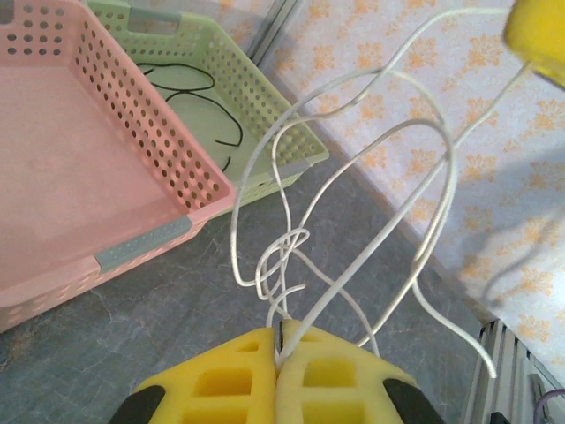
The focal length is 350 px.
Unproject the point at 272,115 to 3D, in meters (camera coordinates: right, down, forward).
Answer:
(-0.009, -0.147, 0.522)

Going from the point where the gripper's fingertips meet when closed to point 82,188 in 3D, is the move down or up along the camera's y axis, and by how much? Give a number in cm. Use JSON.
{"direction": "up", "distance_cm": 5.8}

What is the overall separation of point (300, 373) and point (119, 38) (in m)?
0.510

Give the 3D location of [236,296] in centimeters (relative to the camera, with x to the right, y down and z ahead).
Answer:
(-4.5, 8.8, 36.8)

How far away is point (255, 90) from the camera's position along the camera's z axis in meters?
0.528

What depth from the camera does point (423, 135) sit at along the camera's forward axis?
2.073ft

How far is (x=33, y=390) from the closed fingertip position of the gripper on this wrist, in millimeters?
237

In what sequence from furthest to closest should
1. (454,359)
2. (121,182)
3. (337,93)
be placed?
(337,93) → (454,359) → (121,182)

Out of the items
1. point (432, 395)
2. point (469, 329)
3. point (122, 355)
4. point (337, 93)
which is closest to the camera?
point (122, 355)

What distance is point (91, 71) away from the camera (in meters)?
0.396

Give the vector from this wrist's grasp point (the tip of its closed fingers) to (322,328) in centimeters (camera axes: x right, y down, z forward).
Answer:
(5.1, 10.0, 31.3)

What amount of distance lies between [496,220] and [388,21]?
397mm

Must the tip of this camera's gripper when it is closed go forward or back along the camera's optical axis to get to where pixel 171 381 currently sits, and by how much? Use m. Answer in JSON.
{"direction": "back", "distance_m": 0.030}

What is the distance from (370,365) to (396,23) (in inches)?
26.33

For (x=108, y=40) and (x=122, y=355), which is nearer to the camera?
(x=122, y=355)

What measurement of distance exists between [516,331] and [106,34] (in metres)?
0.797

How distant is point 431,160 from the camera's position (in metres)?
0.640

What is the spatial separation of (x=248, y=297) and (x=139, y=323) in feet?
0.383

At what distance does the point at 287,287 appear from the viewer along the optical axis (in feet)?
1.356

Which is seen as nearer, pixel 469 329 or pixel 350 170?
pixel 469 329

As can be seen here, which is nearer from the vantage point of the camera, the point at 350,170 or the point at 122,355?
the point at 122,355

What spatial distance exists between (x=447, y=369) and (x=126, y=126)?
0.525 m

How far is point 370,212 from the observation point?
0.624 meters

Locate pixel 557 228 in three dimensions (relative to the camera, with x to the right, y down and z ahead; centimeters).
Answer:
(45.3, 2.5, 55.8)

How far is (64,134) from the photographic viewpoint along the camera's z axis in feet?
1.187

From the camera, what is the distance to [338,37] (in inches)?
26.13

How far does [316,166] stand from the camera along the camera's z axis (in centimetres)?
61.2
